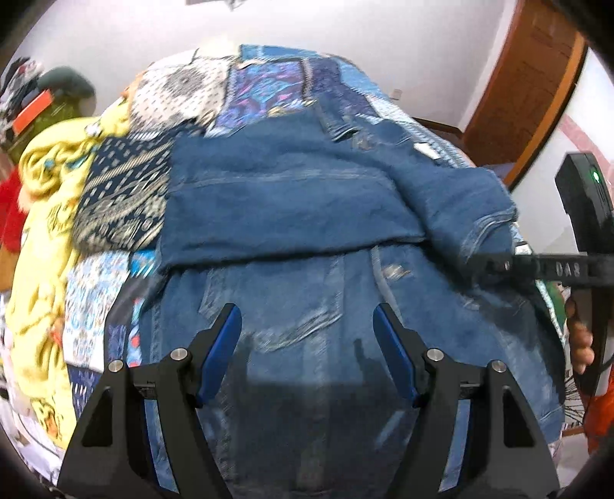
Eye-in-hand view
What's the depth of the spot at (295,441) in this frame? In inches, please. 4.1 inches
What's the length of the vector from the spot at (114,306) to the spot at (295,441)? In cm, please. 24.2 centimeters
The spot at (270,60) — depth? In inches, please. 19.5 inches
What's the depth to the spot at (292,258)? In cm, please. 21.0 centimeters
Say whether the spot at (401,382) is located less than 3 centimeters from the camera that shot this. no
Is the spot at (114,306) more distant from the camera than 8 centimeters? yes
